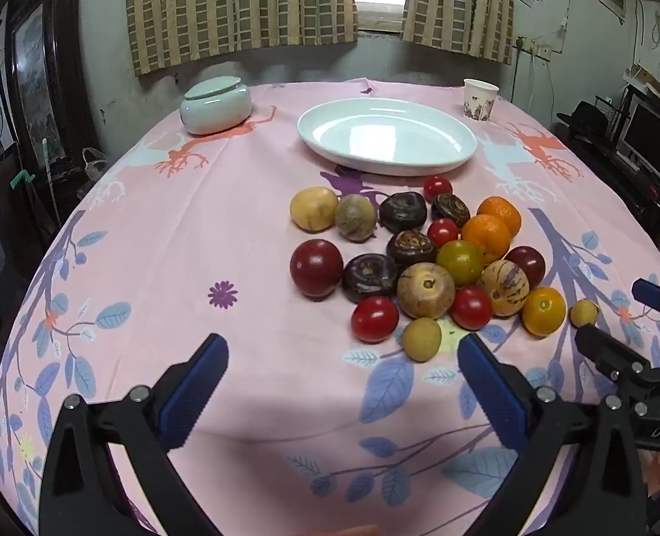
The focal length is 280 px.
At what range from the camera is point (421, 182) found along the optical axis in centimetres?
30.2

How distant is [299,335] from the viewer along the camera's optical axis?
193 millimetres

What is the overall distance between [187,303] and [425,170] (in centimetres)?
27.0

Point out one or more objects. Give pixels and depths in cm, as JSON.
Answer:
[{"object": "pink printed tablecloth", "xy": [169, 248], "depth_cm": 24.6}]

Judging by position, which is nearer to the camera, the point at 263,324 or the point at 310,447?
the point at 310,447

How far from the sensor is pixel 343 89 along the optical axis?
21.48 inches

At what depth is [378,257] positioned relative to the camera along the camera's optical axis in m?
0.212

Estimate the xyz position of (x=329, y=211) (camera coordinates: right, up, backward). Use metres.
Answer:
(0.000, 0.050, -0.245)

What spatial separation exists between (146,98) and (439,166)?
1319 millimetres

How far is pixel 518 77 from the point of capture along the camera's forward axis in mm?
819

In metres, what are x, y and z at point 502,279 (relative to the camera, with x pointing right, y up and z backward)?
(0.124, -0.009, -0.175)

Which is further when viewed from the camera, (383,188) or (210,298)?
(383,188)

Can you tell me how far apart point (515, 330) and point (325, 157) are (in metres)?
0.272

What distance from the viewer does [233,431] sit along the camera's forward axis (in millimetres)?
145

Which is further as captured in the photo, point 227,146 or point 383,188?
point 227,146

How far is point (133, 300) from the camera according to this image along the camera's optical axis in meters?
0.206

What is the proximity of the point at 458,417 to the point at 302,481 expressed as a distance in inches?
4.05

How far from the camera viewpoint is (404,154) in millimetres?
344
